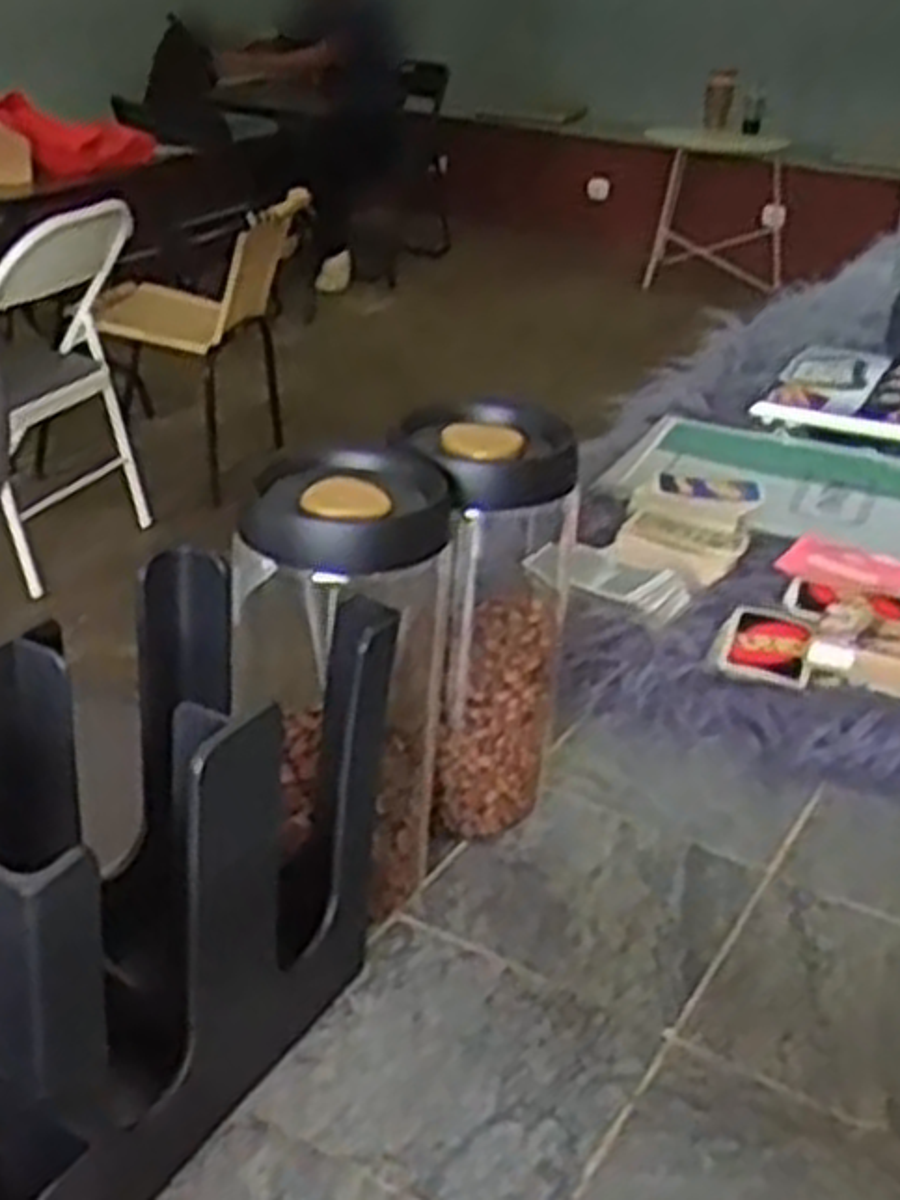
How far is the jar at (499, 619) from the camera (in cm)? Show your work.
Opposite edges: (477, 401), (518, 823)
Real size ≈ 22.9 cm
Size in the image = sqrt((518 - 477)^2 + (823 - 401)^2) = 424 px
Focal length ≈ 1400 px
Depth = focal length * real size / size in the image = 1400 * 22.9 / 424 = 75.6 cm
